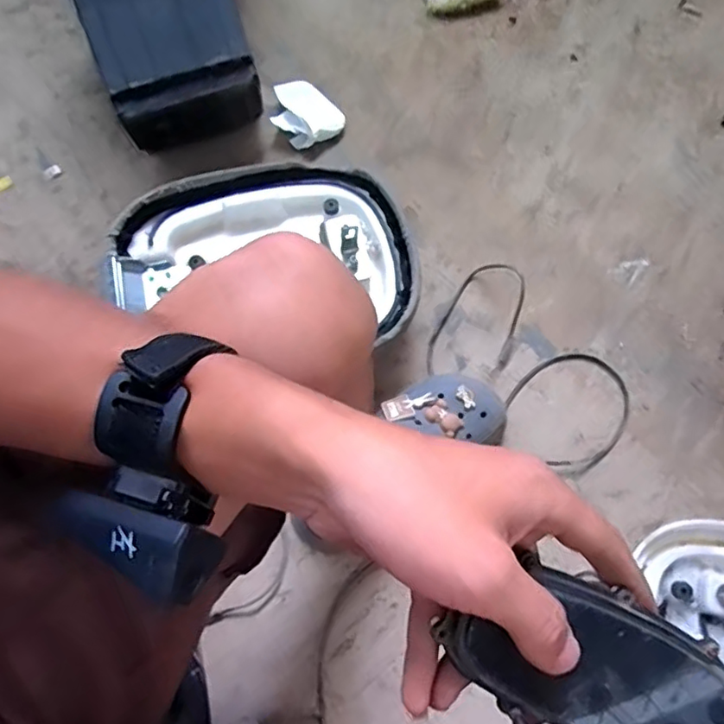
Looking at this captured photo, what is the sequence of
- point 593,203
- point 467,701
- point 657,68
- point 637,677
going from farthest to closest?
point 657,68 → point 593,203 → point 467,701 → point 637,677

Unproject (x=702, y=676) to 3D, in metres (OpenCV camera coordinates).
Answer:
(0.134, 0.123, 0.233)

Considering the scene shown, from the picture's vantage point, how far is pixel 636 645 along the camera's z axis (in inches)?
9.10

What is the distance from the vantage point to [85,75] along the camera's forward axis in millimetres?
848

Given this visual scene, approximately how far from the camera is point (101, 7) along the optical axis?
0.710m

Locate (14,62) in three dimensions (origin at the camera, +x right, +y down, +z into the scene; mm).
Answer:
(-499, -430, 856)

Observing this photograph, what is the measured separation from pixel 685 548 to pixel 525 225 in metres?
0.443

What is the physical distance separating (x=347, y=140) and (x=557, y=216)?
1.029ft

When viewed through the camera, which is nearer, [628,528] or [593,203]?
[628,528]

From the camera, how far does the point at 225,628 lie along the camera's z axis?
0.654 metres

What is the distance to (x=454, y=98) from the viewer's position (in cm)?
89.2

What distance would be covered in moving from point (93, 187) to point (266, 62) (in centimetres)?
31.2

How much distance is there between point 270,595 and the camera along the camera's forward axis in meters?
0.667

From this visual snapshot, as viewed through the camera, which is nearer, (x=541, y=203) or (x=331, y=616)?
(x=331, y=616)

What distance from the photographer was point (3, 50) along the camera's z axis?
85.8 cm

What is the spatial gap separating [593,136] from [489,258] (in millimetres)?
256

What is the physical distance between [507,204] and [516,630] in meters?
0.717

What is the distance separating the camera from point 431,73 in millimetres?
904

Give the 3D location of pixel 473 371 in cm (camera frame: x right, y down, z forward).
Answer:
(14.1, 1.3, 75.0)

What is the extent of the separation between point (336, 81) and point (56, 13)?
17.20 inches

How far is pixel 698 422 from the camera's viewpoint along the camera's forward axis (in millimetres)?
728

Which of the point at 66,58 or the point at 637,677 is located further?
the point at 66,58

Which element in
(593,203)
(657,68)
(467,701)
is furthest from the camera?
(657,68)
